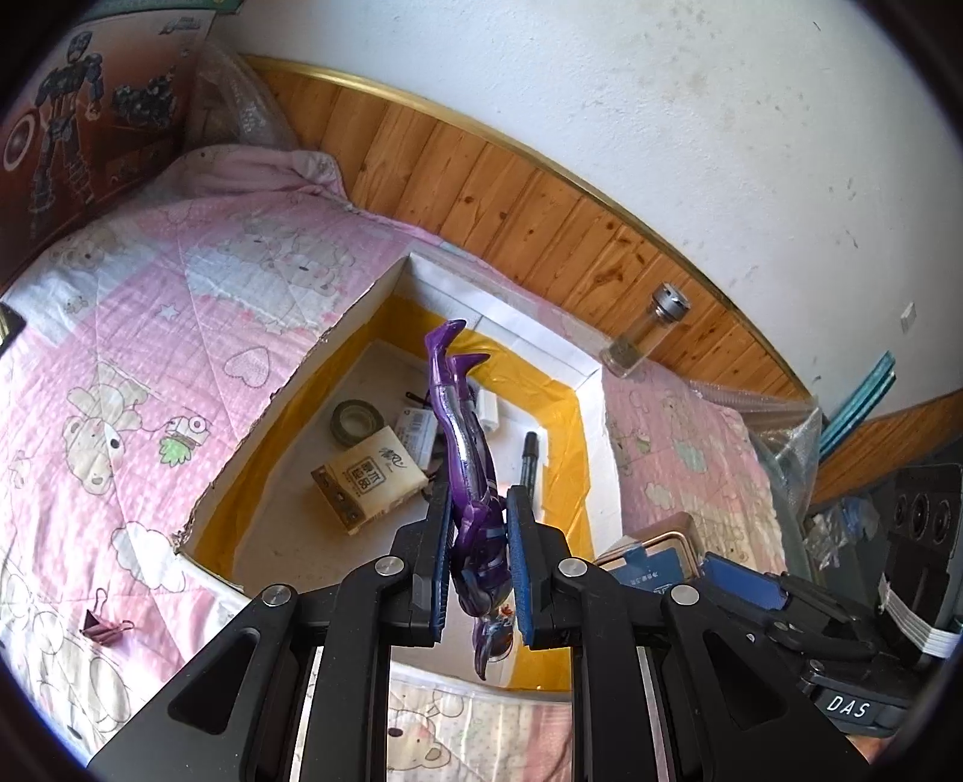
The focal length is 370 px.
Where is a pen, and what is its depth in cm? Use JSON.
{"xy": [530, 458], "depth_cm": 38.7}
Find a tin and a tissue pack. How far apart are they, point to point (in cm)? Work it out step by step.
Tin: at (656, 560), depth ≈ 12.7 cm
Tissue pack: at (368, 482), depth ≈ 25.9 cm
Offset in the image plane ≈ 15.2 cm
Depth offset = 25.9 - 12.7 = 13.2 cm
Total distance = √(offset in the image plane² + depth offset²) = √(15.2² + 13.2²) = 20.1 cm
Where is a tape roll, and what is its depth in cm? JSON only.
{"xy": [356, 418], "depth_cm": 32.1}
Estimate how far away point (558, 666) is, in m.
0.193
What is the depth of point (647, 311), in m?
0.572
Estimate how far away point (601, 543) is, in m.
0.236
